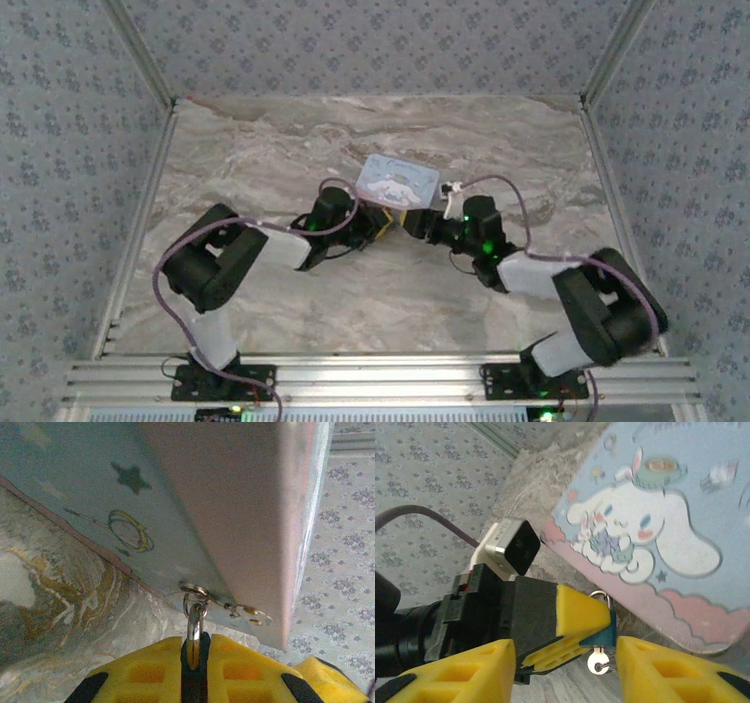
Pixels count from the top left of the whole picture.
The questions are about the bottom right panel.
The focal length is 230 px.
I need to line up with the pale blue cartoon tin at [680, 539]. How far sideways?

right by 56mm

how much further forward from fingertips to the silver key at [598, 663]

37mm

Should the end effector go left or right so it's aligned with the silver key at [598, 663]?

right

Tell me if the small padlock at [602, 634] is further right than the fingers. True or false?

true

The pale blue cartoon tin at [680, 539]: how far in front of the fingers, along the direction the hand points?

35mm

